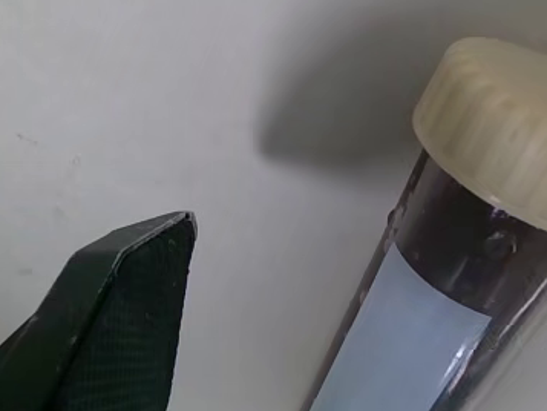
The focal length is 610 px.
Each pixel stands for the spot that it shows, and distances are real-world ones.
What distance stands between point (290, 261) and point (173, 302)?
42 mm

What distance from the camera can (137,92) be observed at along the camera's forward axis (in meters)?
0.124

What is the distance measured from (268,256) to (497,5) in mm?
69

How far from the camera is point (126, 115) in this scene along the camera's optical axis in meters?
0.128

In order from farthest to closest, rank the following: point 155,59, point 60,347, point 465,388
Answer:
point 155,59, point 465,388, point 60,347

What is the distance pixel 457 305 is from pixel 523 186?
20mm

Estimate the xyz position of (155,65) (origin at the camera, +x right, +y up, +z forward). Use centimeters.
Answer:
(-2.3, 2.7, 11.9)

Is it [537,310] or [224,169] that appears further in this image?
[224,169]

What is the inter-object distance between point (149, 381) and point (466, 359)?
44 mm

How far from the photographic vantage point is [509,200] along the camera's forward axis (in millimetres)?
70

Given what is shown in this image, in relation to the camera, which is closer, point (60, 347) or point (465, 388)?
point (60, 347)

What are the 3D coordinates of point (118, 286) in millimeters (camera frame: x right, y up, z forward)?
(-18, -9, 74)

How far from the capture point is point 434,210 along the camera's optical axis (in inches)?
3.14

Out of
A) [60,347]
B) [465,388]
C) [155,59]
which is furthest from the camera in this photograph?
[155,59]

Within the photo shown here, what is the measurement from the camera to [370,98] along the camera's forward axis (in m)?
0.107

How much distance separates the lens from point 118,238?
0.272ft

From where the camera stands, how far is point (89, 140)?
134 mm

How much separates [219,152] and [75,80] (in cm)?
3.3

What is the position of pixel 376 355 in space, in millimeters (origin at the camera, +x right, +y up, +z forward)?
(16, -23, 93)

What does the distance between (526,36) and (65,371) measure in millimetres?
78

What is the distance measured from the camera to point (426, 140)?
0.078m

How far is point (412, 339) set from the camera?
87mm
